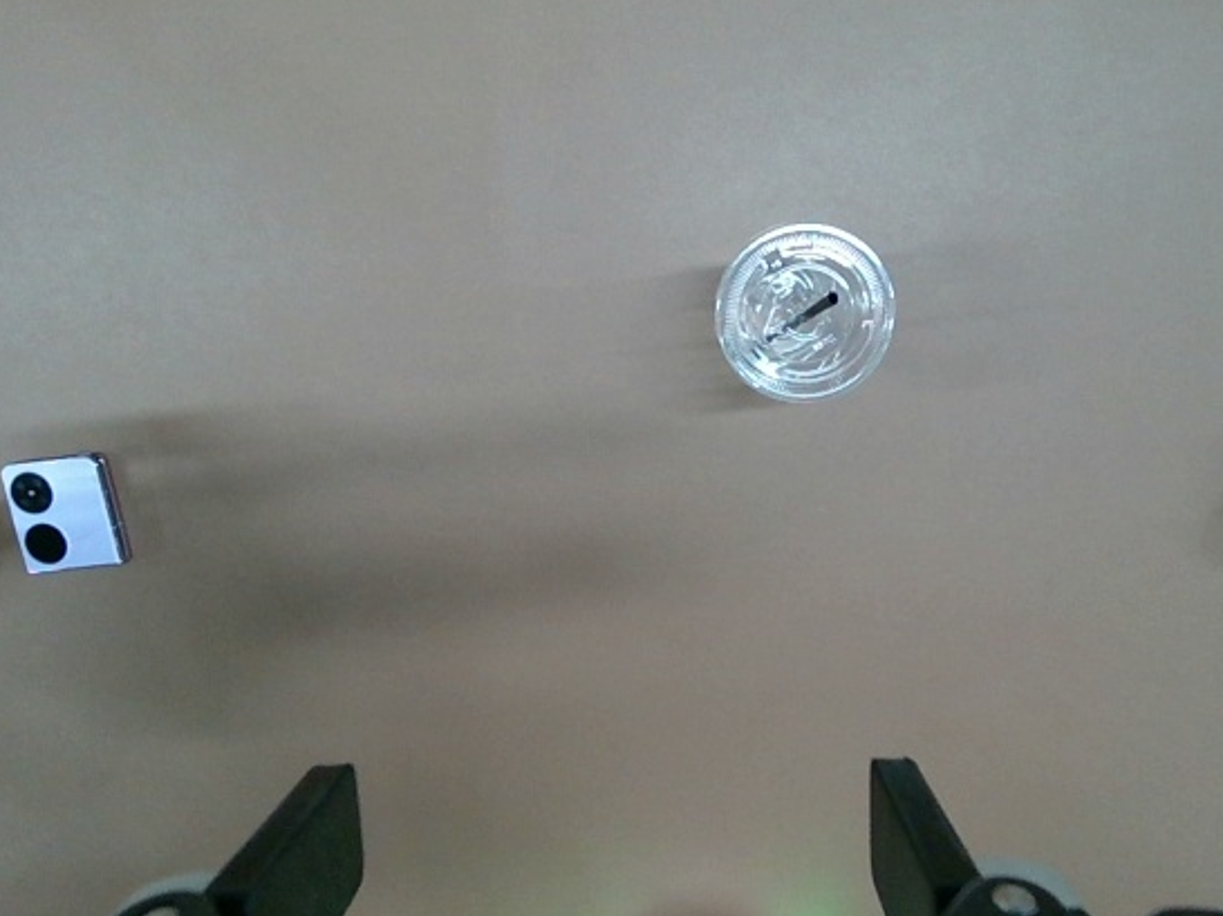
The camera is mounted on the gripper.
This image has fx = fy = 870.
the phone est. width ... 79 mm.
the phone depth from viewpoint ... 641 mm.
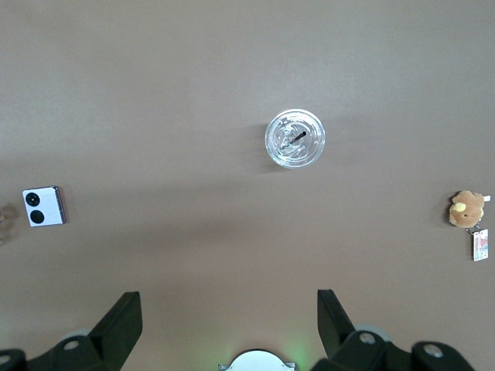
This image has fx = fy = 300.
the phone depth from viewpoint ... 650 mm.
